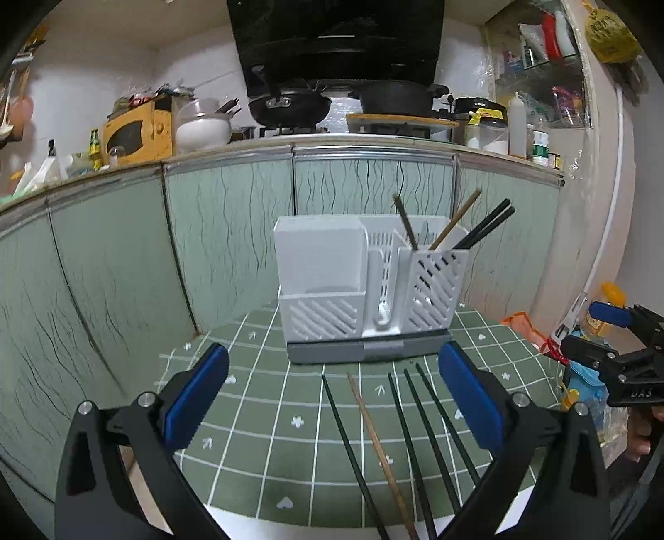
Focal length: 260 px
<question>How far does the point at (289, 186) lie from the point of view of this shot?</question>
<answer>Approximately 665 mm</answer>
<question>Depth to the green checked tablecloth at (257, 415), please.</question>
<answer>Approximately 258 mm</answer>
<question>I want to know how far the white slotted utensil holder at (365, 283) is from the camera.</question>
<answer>Approximately 296 mm</answer>
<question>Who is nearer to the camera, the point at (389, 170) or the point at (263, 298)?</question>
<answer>The point at (389, 170)</answer>
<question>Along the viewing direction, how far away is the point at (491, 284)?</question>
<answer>Approximately 733 mm</answer>
